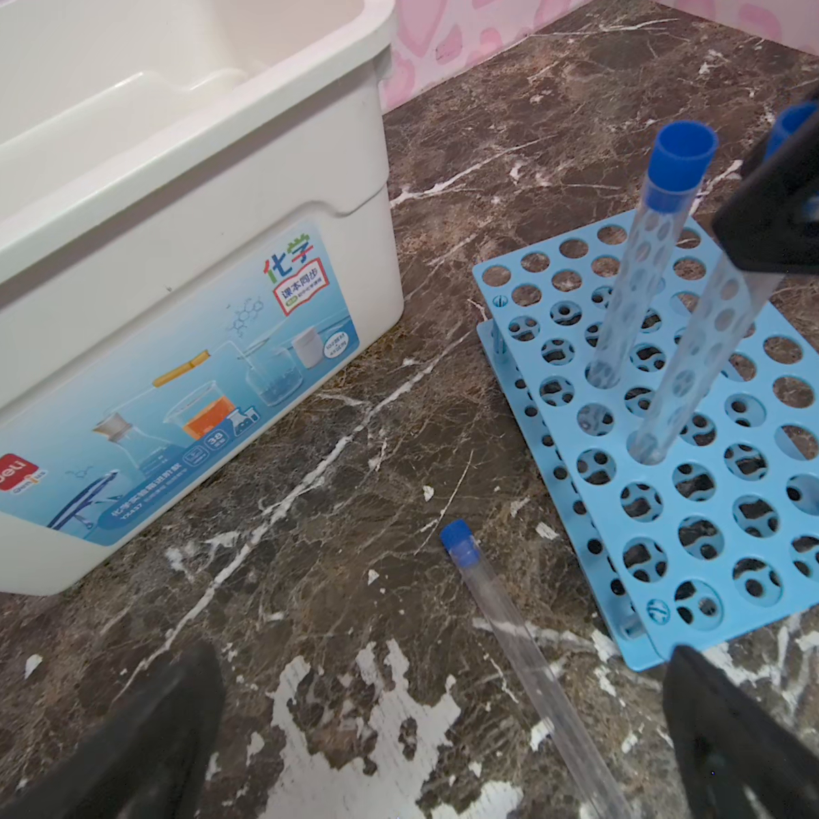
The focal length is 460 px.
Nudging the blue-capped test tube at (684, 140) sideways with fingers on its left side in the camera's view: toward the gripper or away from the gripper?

Away from the gripper.

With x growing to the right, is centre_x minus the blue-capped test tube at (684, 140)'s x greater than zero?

No.

